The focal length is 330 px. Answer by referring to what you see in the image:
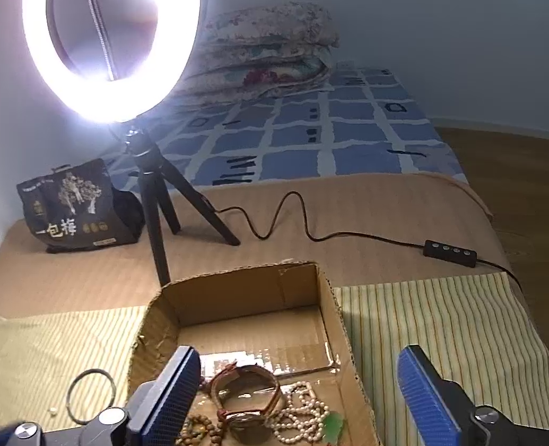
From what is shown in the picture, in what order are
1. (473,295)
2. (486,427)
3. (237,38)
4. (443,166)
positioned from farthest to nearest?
(237,38), (443,166), (473,295), (486,427)

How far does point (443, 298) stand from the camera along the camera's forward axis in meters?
0.300

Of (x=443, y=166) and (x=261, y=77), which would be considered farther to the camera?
(x=261, y=77)

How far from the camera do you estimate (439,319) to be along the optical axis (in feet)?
0.923

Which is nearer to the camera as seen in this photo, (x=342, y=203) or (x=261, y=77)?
(x=342, y=203)

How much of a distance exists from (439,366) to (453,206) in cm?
27.3

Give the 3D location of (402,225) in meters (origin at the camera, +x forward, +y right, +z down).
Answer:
(0.411, 0.170, 0.001)

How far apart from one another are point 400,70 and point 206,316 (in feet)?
4.767

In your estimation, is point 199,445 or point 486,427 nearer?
point 486,427

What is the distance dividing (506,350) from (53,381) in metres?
0.500

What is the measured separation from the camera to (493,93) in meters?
1.272

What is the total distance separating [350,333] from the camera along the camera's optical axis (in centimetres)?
29.1

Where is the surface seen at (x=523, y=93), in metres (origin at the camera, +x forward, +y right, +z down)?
(1.216, 1.239, -0.722)

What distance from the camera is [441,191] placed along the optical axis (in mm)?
462

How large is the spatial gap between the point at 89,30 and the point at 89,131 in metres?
0.784

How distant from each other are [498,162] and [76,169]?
56.75 inches

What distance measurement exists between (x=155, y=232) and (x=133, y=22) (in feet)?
0.771

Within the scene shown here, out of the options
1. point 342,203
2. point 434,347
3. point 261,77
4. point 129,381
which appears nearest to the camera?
point 129,381

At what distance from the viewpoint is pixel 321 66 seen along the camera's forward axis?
0.954 m

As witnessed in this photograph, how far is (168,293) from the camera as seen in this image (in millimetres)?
303

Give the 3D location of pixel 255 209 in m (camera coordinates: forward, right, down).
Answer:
(0.494, -0.029, -0.021)

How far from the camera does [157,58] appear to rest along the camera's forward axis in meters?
0.238

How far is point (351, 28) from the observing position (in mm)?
1251
